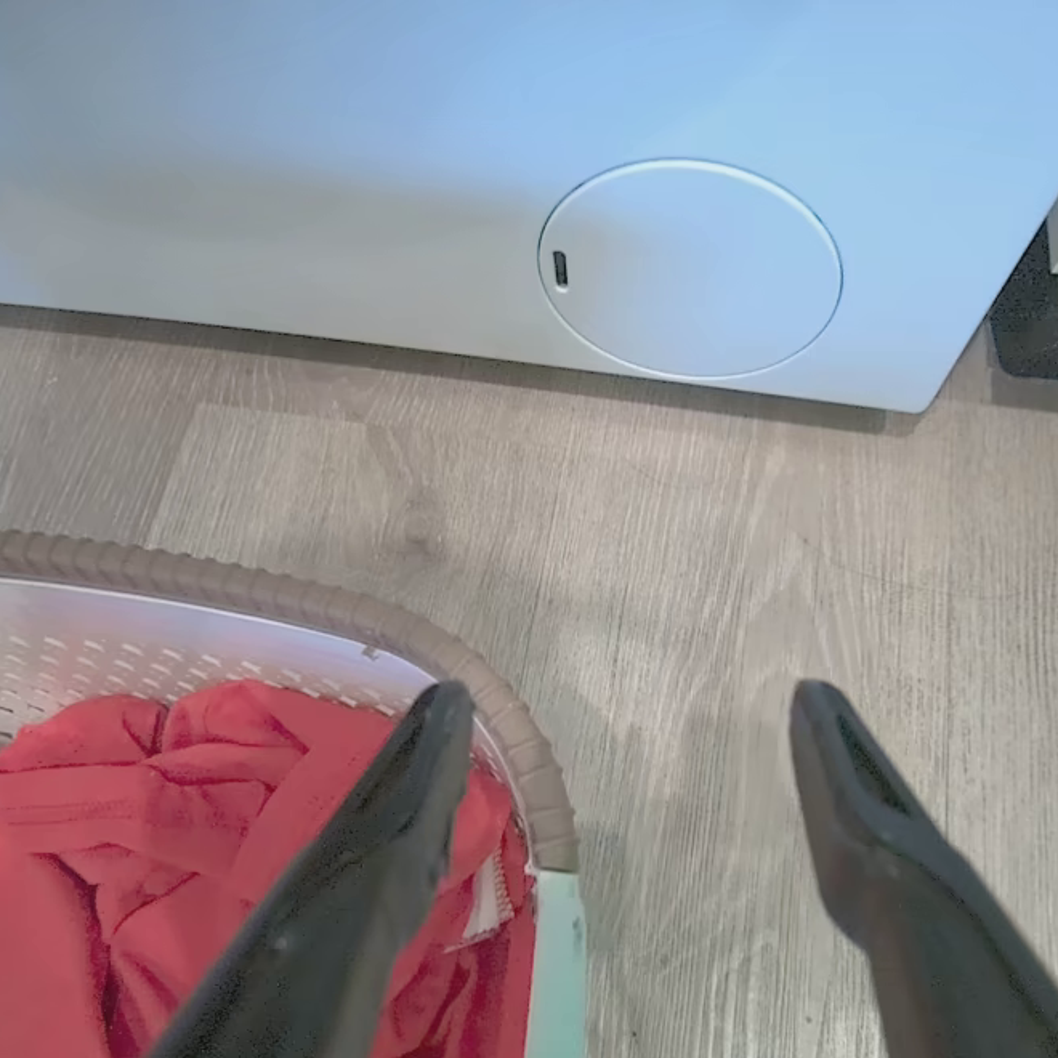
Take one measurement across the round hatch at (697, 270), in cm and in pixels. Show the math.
Actual size ≈ 10.7 cm
Edges: (541, 270), (842, 270)
Apparent size = 842 - 541 = 301 px
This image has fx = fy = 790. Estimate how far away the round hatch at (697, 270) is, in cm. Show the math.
Distance = focal length · actual size / apparent size = 790 · 10.7 / 301 = 28.1 cm
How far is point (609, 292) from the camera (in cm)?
29.7
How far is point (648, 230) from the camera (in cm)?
26.2
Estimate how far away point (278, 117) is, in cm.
23.9
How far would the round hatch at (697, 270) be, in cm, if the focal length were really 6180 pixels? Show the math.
Distance = focal length · actual size / apparent size = 6180 · 10.7 / 301 = 219.7 cm
